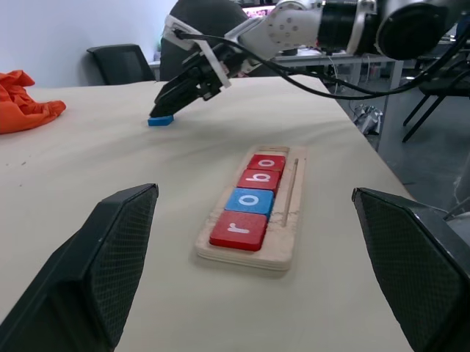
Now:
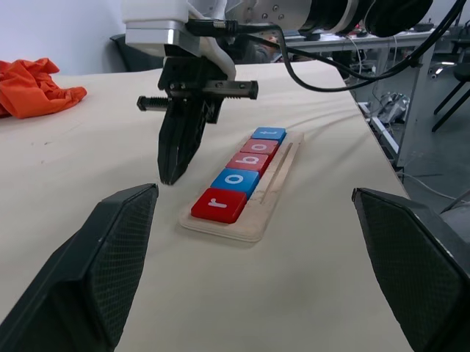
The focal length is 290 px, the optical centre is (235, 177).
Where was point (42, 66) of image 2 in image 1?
[16, 78]
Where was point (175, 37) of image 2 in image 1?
moved
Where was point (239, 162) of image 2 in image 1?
[250, 180]
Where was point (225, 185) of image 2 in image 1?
[241, 208]
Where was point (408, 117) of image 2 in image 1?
[382, 129]
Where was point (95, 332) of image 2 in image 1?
on the gripper
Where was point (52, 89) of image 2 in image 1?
[27, 103]
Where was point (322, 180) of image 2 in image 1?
[337, 197]
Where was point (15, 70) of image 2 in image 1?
out of view
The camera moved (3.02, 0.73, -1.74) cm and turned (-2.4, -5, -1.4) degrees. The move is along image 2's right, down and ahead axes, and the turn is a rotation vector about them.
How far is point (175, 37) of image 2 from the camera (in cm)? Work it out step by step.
In image 1: it moved, so can't triangulate
Depth by eye ≈ 16.8 cm
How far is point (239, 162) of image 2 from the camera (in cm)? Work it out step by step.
In image 1: (250, 180)
Lens distortion: small
Corrected for the turn = (250, 180) rotated by (2.4, 5, 1.4) degrees = (276, 168)
Shift in x = 276 - 239 = 37 px
Pixels from centre = 276 - 235 = 41 px
Depth = (focal length · move right - pixels from centre · move ahead) / shift = (290 · 3.02 - 41 · (-1.74)) / 37 = (875.8 - (-71.34)) / 37 = 947.14 / 37 = 25.6 cm
